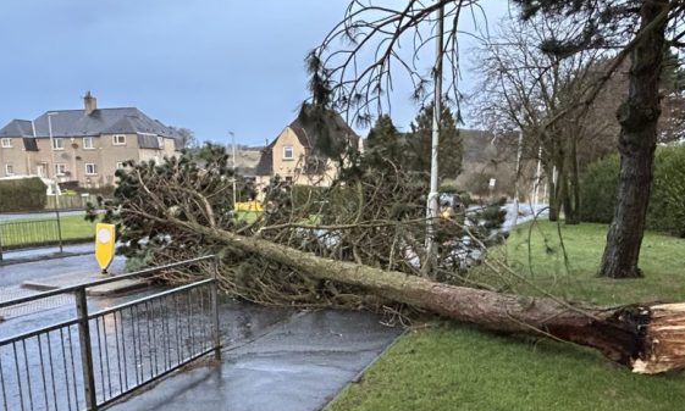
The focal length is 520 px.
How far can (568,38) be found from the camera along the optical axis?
6.47m

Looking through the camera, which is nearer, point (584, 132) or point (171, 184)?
point (171, 184)

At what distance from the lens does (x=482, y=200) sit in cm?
780

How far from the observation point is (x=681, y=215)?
59.4 feet

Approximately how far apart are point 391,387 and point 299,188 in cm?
485

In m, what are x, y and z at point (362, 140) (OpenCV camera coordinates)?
(0.22, -0.88, 7.13)

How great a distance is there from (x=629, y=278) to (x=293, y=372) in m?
6.60

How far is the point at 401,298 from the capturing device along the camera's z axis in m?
6.57

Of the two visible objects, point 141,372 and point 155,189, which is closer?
point 141,372

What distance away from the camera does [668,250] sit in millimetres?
14017

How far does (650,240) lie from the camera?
1636 cm

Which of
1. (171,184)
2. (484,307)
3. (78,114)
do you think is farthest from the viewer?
(78,114)

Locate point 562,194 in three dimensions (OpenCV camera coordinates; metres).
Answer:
(9.48, -0.49, 24.46)

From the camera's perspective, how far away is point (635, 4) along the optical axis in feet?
18.6

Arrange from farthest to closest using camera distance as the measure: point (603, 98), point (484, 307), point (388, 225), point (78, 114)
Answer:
point (78, 114)
point (603, 98)
point (388, 225)
point (484, 307)

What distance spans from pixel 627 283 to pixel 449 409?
5997 mm

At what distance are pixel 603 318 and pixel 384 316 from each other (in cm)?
298

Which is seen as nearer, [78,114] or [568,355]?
[568,355]

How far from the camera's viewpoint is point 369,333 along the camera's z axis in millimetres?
6579

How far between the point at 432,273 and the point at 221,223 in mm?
3644

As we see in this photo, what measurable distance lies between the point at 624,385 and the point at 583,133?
21.7 meters

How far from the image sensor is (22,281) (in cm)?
969

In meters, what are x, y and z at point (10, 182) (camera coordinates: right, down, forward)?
(-21.90, -1.51, 31.30)
